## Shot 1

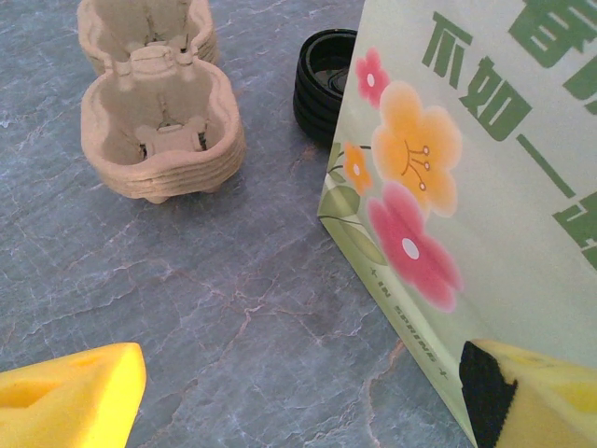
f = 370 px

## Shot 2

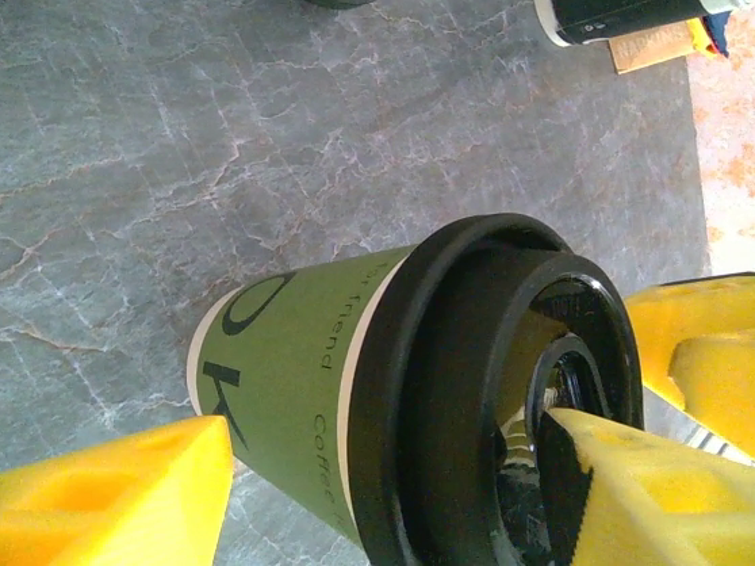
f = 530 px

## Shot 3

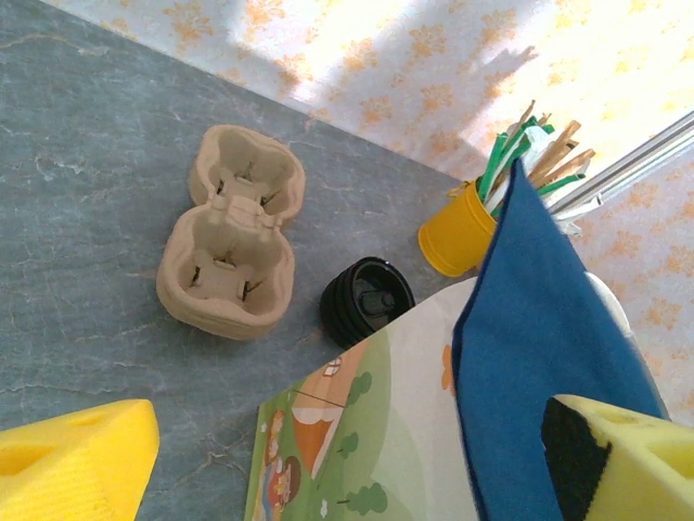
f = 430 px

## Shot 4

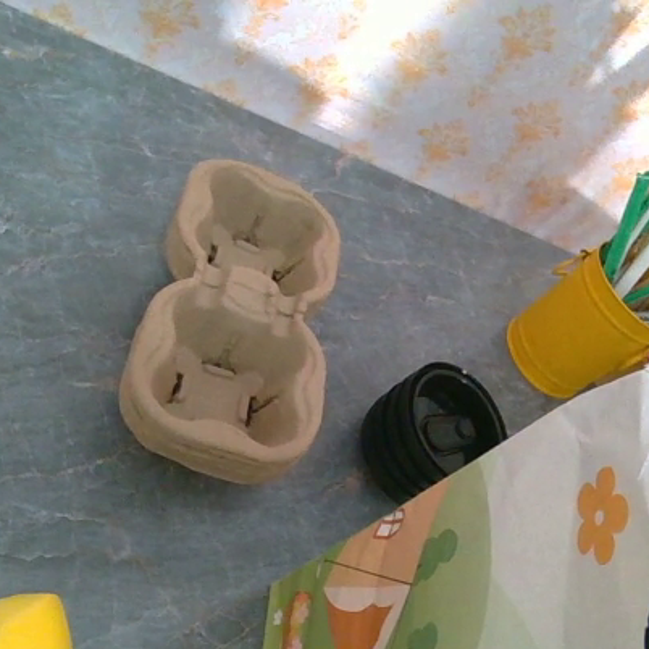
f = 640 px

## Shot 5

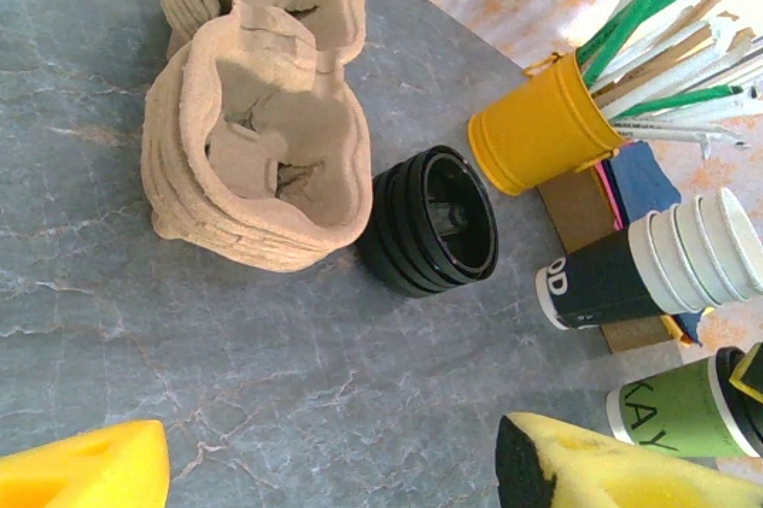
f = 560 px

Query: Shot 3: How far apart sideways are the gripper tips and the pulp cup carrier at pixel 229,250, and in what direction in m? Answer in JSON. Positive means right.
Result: {"right_m": -0.107}
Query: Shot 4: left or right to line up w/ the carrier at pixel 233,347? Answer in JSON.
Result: {"answer": "left"}
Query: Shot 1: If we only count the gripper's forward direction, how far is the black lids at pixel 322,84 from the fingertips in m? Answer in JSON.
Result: {"answer_m": 0.227}
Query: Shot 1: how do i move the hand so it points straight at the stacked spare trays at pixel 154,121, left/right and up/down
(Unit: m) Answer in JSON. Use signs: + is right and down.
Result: {"right_m": -0.117, "down_m": -0.019}
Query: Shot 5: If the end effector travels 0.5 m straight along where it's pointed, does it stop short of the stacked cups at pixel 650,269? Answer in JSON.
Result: {"answer": false}
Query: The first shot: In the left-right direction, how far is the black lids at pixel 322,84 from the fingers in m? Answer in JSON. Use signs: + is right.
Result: {"right_m": 0.017}
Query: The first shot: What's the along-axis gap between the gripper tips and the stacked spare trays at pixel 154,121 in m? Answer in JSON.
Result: {"answer_m": 0.229}
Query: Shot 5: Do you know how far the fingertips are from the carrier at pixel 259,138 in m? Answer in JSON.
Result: {"answer_m": 0.224}
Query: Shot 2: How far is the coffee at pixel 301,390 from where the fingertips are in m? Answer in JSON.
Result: {"answer_m": 0.026}
